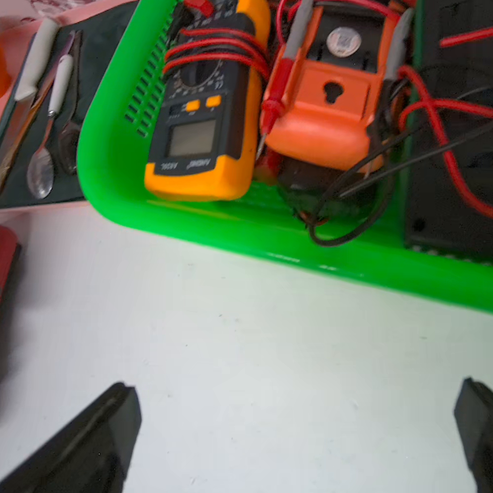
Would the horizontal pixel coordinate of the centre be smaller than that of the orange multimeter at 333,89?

yes

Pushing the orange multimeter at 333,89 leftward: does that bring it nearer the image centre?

yes

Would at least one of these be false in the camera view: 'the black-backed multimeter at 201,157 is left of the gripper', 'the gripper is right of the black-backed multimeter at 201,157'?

no

